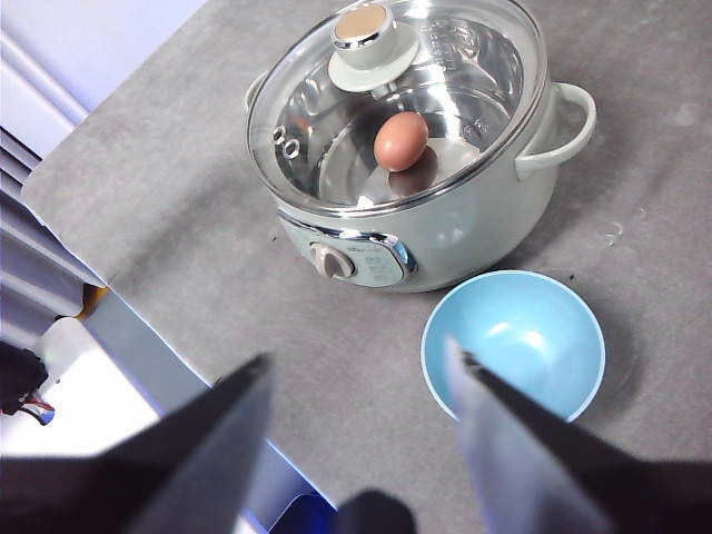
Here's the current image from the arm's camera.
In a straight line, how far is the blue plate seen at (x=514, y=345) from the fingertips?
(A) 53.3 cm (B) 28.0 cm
(B) 28.0 cm
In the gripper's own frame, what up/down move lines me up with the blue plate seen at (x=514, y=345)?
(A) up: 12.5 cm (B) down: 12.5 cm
(B) down: 12.5 cm
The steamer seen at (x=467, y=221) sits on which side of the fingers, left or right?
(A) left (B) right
(B) right
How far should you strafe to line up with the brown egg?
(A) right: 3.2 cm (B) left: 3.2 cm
(A) right: 3.2 cm
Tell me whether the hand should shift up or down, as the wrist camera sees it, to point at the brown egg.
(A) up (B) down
(A) up
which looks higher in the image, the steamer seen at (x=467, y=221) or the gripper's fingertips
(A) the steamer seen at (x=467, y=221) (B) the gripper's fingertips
(A) the steamer seen at (x=467, y=221)
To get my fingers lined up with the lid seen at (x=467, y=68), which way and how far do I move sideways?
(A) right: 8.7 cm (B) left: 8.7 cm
(A) right: 8.7 cm
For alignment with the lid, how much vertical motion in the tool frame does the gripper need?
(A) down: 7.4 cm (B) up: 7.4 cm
(B) up: 7.4 cm
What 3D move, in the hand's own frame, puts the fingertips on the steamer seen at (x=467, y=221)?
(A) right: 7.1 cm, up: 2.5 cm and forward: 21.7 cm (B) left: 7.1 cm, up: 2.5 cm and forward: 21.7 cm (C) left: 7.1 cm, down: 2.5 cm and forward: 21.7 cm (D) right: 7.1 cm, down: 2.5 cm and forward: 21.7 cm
(D) right: 7.1 cm, down: 2.5 cm and forward: 21.7 cm
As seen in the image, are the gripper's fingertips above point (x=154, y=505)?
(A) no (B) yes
(B) yes
